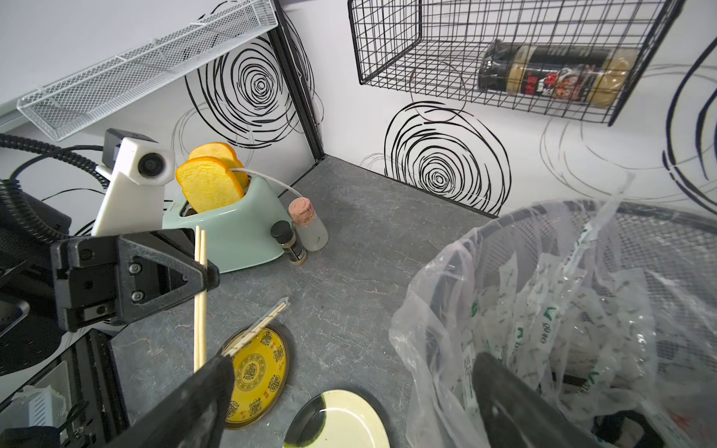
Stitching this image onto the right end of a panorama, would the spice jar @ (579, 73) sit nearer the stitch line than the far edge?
No

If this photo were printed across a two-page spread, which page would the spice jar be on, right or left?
Right

